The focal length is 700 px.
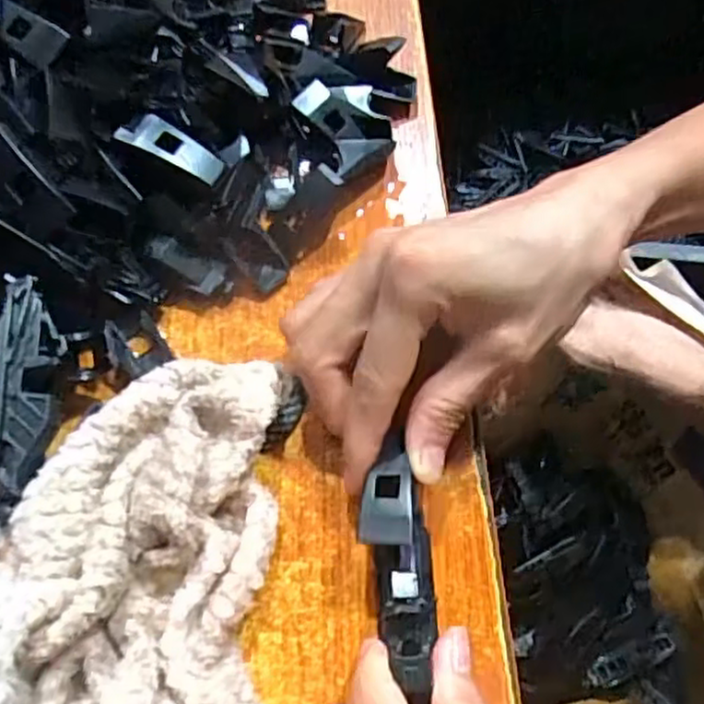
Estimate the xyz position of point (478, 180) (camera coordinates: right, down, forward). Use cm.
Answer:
(16.1, -22.0, 87.1)

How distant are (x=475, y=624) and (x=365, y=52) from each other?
23.9 cm

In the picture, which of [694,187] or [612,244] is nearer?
[612,244]

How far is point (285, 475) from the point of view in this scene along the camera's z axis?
0.262 metres

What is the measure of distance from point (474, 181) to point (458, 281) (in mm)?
694

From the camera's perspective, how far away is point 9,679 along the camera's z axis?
20.9 centimetres

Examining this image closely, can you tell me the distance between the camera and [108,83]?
260 millimetres

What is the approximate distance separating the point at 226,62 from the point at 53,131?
0.077 m

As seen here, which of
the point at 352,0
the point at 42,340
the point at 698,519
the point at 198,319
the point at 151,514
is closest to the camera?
the point at 151,514

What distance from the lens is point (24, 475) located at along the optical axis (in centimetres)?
23.6

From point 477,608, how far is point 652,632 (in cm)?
45.0

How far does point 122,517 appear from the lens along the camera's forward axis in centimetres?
23.0

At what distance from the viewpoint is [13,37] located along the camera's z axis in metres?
0.260

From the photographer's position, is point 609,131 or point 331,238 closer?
point 331,238

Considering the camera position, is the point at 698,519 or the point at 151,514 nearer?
the point at 151,514

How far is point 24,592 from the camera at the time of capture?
21.5 cm

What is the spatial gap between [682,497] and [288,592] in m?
0.472

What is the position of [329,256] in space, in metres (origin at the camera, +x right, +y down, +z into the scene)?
(-0.009, -0.041, 0.293)

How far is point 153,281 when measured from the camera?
27.8 centimetres

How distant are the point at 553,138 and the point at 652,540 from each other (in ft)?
1.730

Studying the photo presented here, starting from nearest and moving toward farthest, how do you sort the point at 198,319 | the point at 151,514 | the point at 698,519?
the point at 151,514 < the point at 198,319 < the point at 698,519

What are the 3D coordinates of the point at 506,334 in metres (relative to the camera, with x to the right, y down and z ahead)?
(0.050, -0.006, 0.225)

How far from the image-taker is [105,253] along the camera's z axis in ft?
0.887
